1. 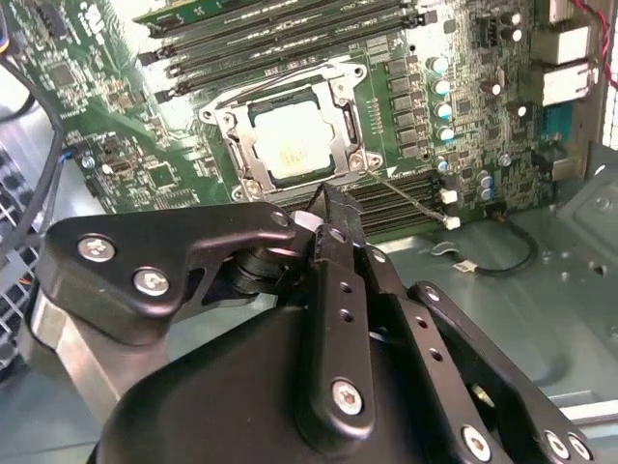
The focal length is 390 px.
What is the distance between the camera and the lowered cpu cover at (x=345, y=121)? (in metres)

0.230 metres

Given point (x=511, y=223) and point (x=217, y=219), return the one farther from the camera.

point (x=511, y=223)

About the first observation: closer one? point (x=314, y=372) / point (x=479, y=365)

point (x=314, y=372)

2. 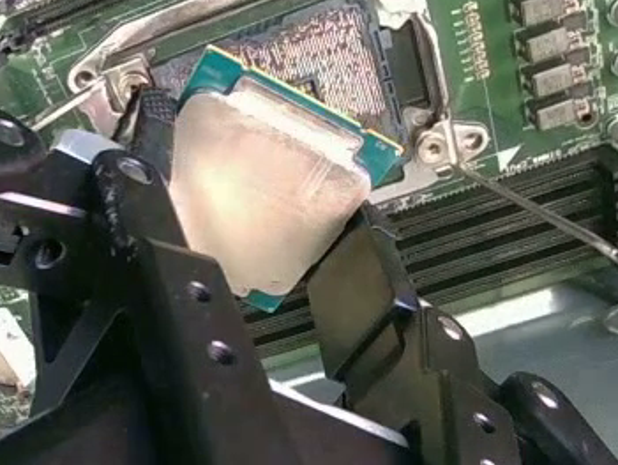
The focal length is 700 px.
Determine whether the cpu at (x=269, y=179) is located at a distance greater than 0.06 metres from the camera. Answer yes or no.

yes

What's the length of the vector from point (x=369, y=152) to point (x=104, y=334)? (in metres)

0.072 metres

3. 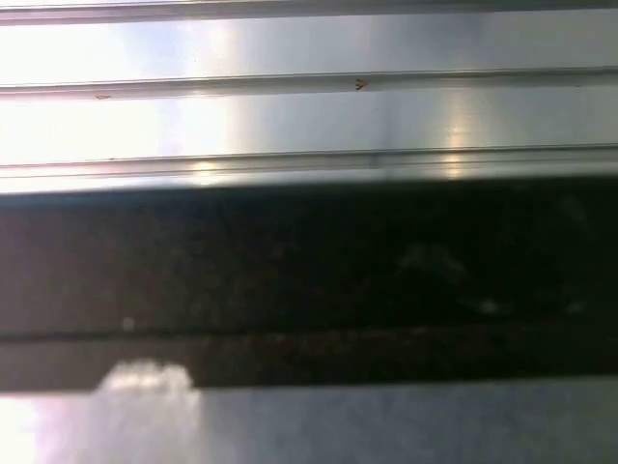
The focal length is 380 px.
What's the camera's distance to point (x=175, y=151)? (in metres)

0.198 metres

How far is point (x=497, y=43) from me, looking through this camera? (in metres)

0.195 metres

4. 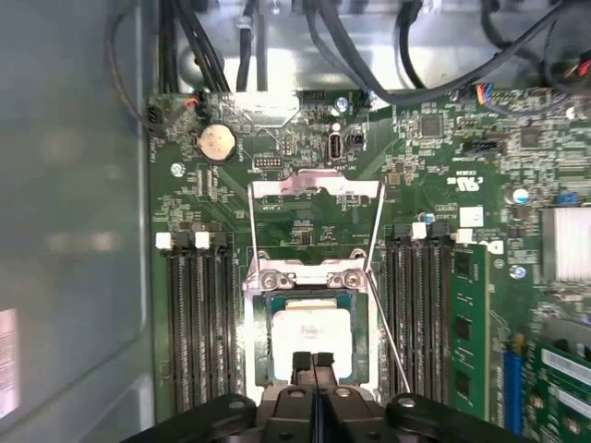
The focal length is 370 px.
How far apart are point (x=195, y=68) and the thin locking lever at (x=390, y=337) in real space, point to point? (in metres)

0.198 metres

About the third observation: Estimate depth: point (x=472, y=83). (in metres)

0.197 metres

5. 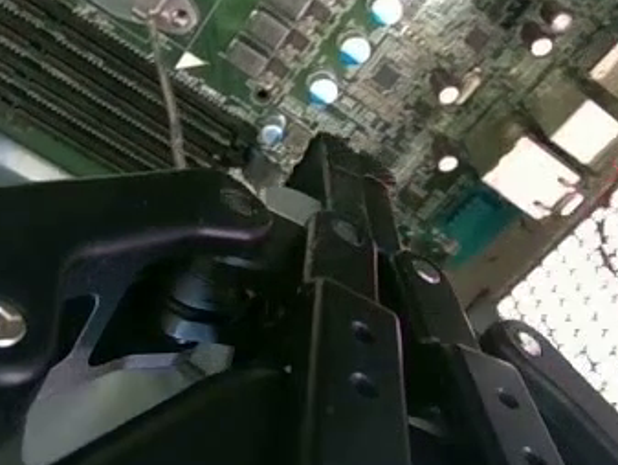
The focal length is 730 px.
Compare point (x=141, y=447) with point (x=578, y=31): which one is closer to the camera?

point (x=141, y=447)

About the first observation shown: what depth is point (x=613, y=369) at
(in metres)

0.161 metres

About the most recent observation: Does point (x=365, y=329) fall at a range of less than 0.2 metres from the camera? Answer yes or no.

yes

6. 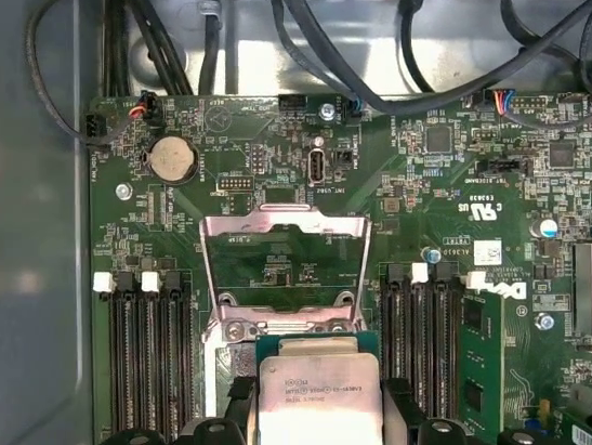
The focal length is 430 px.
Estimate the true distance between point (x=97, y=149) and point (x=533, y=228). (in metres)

0.205 metres

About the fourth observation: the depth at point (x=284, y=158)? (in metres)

0.210 metres

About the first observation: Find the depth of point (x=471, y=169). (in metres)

0.251 metres

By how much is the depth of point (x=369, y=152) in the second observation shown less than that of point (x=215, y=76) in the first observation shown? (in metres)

0.077 metres

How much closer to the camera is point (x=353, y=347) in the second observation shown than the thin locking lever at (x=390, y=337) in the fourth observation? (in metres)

0.077 metres

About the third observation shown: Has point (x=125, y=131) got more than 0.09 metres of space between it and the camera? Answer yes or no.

yes

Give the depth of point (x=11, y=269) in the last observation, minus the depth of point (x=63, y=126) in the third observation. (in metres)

-0.049 metres

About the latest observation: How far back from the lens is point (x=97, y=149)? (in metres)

0.198 metres

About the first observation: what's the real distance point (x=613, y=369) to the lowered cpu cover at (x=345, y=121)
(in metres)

0.178 metres

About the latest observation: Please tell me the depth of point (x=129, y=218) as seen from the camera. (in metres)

0.199 metres

